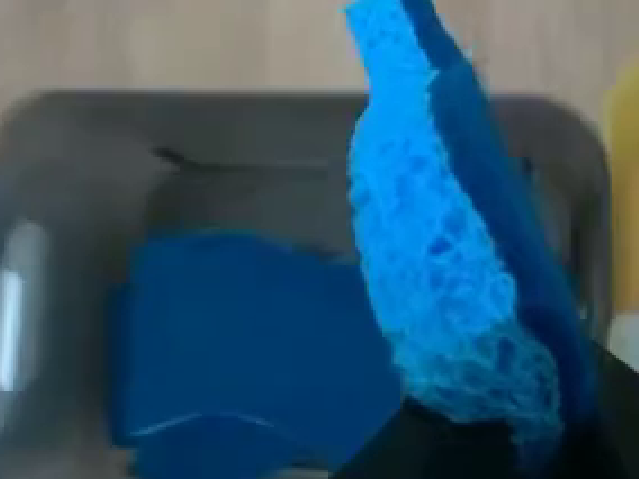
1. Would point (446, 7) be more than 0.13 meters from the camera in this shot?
yep
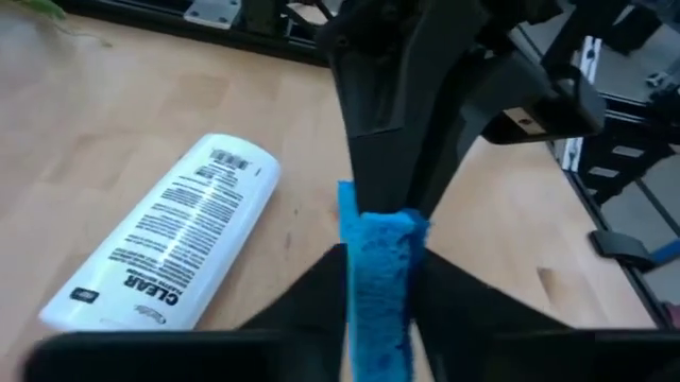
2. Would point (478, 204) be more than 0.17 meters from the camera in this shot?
yep
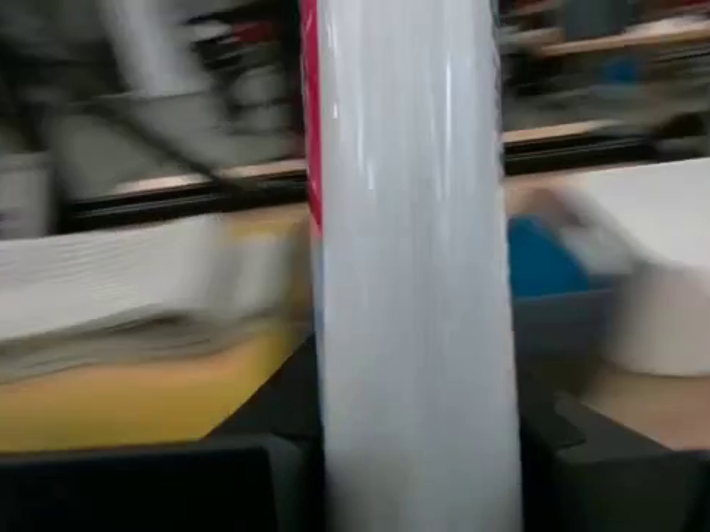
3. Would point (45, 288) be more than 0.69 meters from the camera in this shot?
nope
